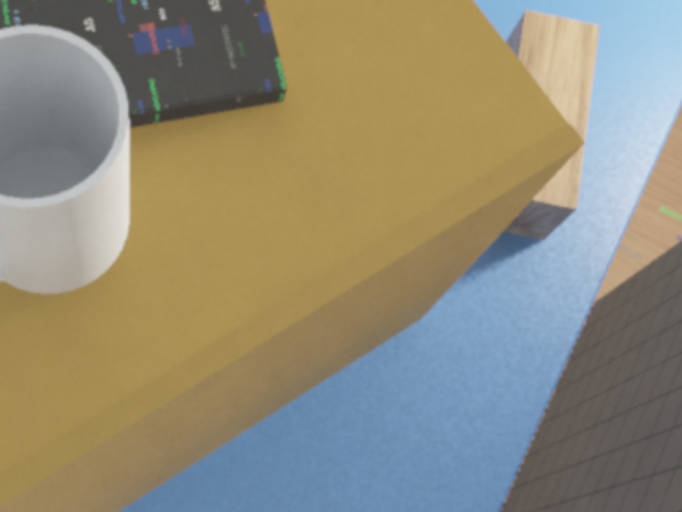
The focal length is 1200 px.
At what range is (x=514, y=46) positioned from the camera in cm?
85.8

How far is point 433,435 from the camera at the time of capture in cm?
81.4

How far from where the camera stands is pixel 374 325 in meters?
0.69

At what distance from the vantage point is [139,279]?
0.49m

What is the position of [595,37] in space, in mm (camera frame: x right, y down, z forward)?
(172, -149, 851)

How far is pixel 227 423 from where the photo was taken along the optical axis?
0.68m

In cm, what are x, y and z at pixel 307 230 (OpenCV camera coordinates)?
(-1.4, -1.1, 51.3)

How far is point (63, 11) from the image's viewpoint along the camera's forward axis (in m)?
0.51

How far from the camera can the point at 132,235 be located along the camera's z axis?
49.9 centimetres

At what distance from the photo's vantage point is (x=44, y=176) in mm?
496

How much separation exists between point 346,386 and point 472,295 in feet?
0.37

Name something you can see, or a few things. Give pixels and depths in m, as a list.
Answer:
- mug (28, 146): 0.495 m
